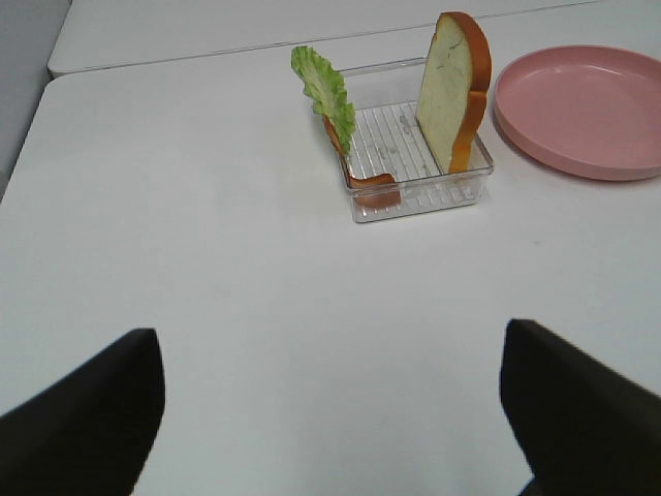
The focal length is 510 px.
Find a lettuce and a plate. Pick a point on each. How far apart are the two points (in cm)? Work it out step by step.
Lettuce: at (324, 83), depth ≈ 51.9 cm
Plate: at (579, 107), depth ≈ 56.4 cm
Offset across the image ≈ 28.0 cm
Depth offset = 56.4 − 51.9 = 4.5 cm
Straight-line distance = √(offset across the image² + depth offset²) = √(28.0² + 4.5²) = 28.4 cm
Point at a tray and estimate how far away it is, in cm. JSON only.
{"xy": [388, 145], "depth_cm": 55.0}
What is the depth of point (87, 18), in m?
0.776
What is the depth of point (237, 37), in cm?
71.7
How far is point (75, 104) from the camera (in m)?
0.626
